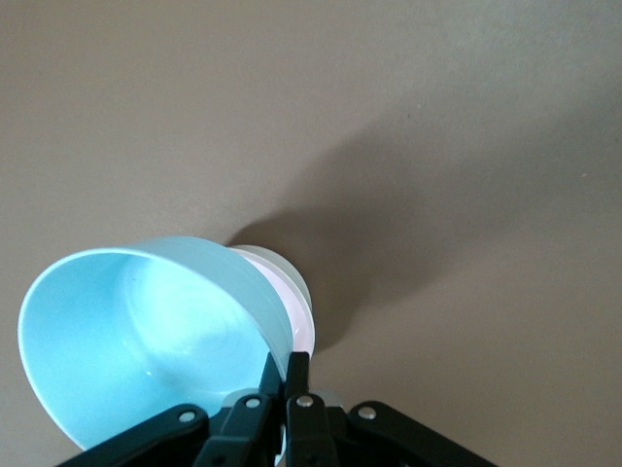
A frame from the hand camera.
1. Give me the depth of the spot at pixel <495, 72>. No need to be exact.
0.23 m
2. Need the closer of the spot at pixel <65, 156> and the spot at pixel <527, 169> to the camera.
the spot at pixel <527, 169>
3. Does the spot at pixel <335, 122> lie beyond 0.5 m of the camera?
no
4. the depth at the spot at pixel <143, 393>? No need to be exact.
0.19 m
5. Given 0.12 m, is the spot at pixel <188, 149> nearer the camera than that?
no
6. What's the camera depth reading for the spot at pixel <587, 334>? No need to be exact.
0.26 m
